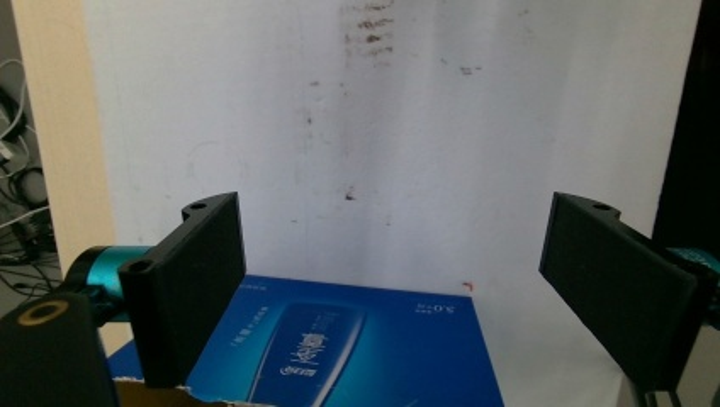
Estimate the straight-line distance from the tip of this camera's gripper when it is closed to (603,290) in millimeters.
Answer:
56

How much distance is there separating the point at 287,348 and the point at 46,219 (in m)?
1.380

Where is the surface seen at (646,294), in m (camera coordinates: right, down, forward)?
(0.055, 0.018, 0.071)

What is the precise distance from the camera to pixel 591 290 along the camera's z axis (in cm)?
8.7

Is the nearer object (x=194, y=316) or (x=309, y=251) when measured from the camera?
(x=194, y=316)

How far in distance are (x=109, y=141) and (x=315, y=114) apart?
0.207 metres

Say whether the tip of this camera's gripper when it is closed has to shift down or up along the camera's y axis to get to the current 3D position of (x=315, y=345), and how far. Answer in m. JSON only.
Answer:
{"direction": "down", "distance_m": 0.091}

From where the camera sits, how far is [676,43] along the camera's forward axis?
276mm

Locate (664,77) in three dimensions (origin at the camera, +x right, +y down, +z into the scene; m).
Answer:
(0.235, -0.098, 0.282)

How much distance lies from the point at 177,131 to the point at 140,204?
87mm

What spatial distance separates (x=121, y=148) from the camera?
35.5 centimetres

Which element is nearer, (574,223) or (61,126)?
(574,223)

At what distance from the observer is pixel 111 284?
7.3 cm

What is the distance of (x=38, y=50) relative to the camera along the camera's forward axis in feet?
1.198

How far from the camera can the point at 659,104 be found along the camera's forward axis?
0.287m

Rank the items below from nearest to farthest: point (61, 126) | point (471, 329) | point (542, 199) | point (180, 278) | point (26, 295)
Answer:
point (180, 278)
point (471, 329)
point (542, 199)
point (61, 126)
point (26, 295)

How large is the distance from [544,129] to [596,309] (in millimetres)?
251

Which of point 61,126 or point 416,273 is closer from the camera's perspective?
point 416,273

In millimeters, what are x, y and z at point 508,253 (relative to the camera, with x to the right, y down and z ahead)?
(132, 44, 328)

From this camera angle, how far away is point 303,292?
0.334 m

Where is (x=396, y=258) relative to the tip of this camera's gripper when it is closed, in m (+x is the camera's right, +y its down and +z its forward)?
(0.024, 0.044, 0.229)

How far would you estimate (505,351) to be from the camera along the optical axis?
0.350 m

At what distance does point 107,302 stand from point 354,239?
27.6 centimetres

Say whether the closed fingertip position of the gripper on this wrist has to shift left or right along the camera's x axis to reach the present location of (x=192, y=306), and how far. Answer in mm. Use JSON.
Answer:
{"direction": "left", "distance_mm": 45}

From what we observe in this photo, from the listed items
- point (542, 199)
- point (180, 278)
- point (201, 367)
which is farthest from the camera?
point (542, 199)

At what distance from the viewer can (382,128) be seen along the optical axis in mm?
318

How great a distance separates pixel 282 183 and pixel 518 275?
23.0 cm
